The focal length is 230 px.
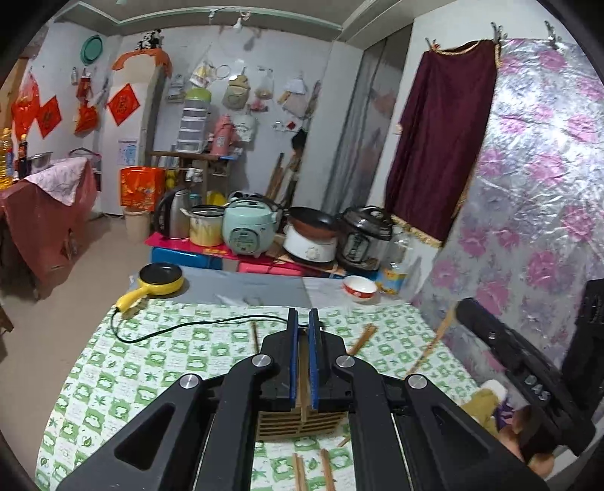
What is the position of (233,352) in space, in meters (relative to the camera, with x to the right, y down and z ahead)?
(-0.154, 0.209, 0.465)

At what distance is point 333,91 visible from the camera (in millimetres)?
1805

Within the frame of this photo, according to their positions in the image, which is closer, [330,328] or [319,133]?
[330,328]

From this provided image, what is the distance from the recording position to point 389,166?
1.15m

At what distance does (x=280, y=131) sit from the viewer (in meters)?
2.11

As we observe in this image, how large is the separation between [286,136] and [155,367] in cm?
230.1

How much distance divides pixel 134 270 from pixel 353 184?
2136 mm

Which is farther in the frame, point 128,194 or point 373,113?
point 373,113

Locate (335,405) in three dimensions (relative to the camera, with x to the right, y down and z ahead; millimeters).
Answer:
(10, 48, 65)

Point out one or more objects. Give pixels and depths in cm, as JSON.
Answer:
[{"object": "yellow mini frying pan", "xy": [161, 281], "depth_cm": 58.4}, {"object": "green-checked tablecloth", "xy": [151, 370], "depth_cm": 34.6}, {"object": "slatted wooden utensil holder", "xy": [298, 425], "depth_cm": 28.6}, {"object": "red-and-white bowl", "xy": [361, 288], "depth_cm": 78.7}]

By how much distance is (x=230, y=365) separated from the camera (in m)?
0.43

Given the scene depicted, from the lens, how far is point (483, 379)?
0.46 m

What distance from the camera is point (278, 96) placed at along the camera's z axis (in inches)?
74.98

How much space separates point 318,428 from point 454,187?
795 mm

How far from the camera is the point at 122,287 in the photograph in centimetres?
112.6

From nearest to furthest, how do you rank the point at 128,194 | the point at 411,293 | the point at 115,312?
the point at 115,312
the point at 411,293
the point at 128,194

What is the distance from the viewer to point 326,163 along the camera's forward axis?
85.54 inches

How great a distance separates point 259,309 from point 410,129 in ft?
3.43
